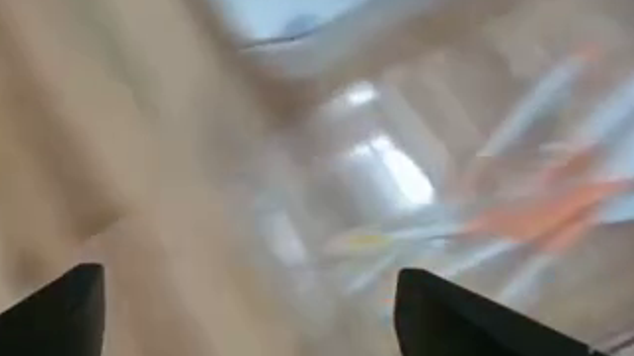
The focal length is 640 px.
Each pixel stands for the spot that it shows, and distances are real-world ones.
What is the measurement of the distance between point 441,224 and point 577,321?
7.9 cm

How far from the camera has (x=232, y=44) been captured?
1.216 feet

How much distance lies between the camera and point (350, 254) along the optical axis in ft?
1.150

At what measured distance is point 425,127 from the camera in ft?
1.180

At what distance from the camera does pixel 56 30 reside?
375mm

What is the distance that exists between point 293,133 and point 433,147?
0.074 metres

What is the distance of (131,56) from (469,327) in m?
0.326

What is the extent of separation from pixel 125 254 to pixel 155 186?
0.042 metres

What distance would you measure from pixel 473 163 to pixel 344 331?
0.110 m

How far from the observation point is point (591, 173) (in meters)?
0.354

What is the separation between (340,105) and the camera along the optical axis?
1.190 feet

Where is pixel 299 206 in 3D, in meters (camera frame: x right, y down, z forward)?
(-0.011, 0.016, 0.355)

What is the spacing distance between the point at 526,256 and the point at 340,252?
92mm

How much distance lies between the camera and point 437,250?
1.146 feet

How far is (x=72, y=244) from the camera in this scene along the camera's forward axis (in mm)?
354

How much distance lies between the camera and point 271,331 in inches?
13.58

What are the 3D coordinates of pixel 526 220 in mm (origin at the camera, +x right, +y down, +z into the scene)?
(104, 22, 351)

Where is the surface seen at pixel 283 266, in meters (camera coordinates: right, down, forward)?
(-0.019, 0.048, 0.350)
